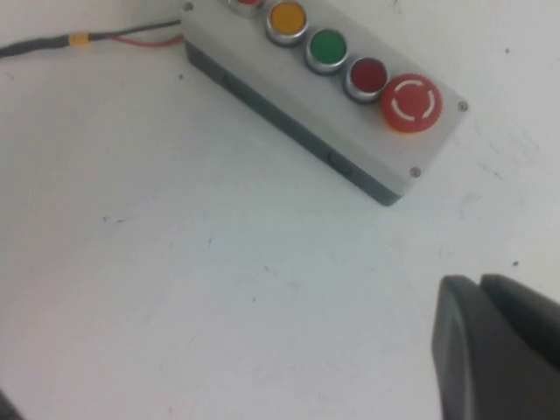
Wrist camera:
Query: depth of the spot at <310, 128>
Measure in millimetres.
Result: 384 mm
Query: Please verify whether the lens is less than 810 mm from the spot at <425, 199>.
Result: yes
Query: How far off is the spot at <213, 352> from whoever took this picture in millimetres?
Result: 380 mm
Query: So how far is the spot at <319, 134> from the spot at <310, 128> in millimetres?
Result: 9 mm
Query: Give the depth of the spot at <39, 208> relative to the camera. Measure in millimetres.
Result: 398 mm
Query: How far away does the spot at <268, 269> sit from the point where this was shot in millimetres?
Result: 398 mm
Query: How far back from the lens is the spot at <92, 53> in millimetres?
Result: 430 mm
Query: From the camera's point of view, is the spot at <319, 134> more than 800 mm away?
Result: no
